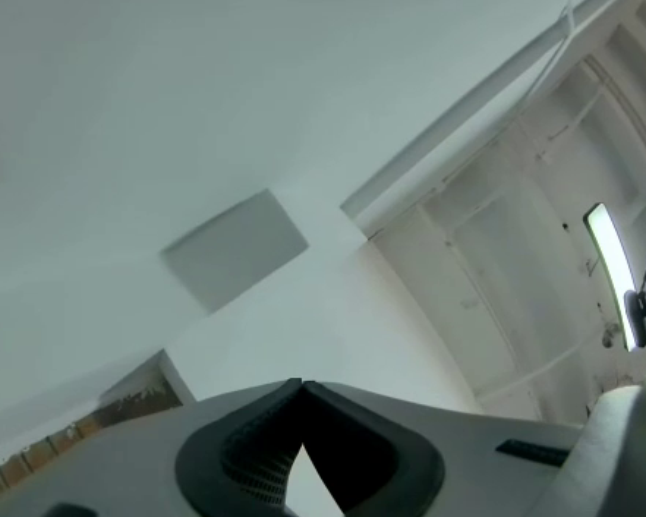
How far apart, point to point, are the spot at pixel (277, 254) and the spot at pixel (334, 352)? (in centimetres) 38.0 cm.
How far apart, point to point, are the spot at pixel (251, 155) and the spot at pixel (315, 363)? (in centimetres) 48.2 cm.
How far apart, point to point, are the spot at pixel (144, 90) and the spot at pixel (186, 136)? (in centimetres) 7.8 cm.
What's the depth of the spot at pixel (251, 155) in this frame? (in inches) 12.3 in.
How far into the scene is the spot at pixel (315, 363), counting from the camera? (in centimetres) 52.1 cm.
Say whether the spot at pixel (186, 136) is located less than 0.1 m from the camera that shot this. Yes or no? No.
